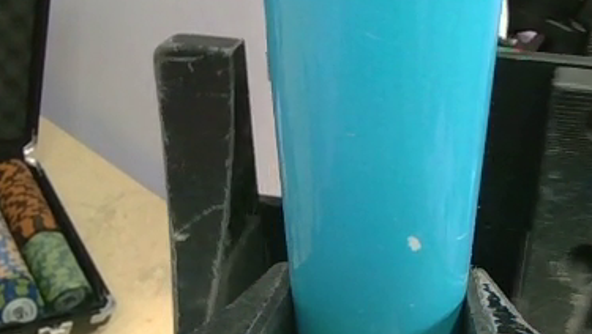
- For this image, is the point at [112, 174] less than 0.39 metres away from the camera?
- nope
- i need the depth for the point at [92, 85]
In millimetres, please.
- 856 millimetres
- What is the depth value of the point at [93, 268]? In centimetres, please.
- 69 centimetres
